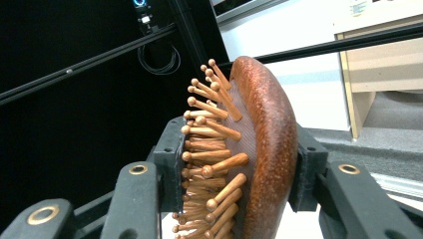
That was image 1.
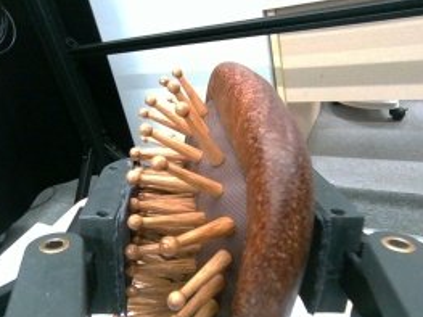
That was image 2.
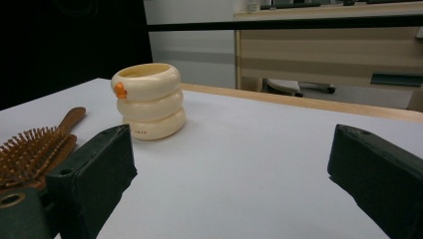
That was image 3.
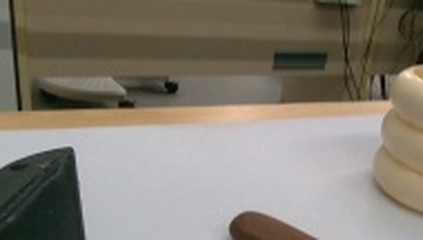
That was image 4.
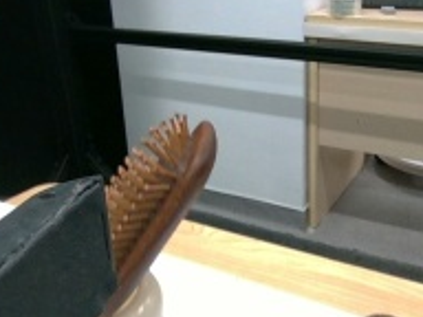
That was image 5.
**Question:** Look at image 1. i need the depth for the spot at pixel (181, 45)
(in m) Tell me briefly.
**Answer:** It's 1.40 m away.

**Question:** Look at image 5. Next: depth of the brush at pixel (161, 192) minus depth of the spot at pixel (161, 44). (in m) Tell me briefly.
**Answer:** Something like -1.07 m.

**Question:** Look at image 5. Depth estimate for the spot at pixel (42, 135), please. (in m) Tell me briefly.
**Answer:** Its depth is about 1.74 m.

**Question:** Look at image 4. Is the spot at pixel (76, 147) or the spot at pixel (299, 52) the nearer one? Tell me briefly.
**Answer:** The spot at pixel (76, 147), by the look of it.

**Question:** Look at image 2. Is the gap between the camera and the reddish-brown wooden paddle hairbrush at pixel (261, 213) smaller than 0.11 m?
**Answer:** Yes

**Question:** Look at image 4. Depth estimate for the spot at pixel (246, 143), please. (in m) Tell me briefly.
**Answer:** It's about 0.46 m away.

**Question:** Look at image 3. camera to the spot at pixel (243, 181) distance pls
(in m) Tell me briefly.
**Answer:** Approximately 0.24 m.

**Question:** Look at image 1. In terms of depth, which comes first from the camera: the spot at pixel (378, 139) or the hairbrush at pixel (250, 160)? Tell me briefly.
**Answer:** The hairbrush at pixel (250, 160) is closer.

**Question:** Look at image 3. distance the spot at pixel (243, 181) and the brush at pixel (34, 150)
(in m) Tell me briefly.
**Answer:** My estimate is 0.26 m.

